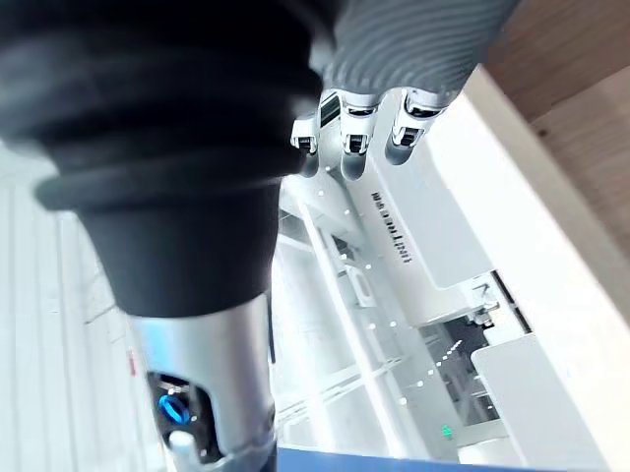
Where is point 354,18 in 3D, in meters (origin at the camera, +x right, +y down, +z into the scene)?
(0.014, -0.064, 0.082)

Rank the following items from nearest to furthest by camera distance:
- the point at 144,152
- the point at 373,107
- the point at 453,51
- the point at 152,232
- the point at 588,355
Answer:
1. the point at 144,152
2. the point at 152,232
3. the point at 453,51
4. the point at 373,107
5. the point at 588,355

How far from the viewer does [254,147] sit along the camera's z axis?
6.0 centimetres

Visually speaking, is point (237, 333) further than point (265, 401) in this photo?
No

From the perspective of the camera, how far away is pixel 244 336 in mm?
75

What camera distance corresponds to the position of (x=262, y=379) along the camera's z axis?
93 millimetres

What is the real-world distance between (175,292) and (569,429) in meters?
1.239

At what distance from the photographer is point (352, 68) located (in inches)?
4.00

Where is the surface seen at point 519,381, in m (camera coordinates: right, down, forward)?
(0.679, 0.428, 0.933)

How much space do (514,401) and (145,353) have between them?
1199mm

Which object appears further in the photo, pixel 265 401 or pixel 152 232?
pixel 265 401

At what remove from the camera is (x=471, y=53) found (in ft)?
0.325

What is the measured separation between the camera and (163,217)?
68 millimetres

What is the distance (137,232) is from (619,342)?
0.310 m

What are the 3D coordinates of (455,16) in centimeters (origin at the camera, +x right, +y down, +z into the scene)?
(4.1, -6.3, 8.0)

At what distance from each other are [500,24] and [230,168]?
9.8 cm

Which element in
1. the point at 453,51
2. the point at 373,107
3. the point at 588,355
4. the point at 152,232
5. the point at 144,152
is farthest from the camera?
the point at 588,355

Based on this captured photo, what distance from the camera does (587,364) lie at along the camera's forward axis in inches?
9.45

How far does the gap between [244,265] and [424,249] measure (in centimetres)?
118.6

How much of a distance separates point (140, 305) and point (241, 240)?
0.027 meters

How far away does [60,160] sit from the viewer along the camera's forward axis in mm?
50

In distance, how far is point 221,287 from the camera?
72 millimetres

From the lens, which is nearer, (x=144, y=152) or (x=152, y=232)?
(x=144, y=152)
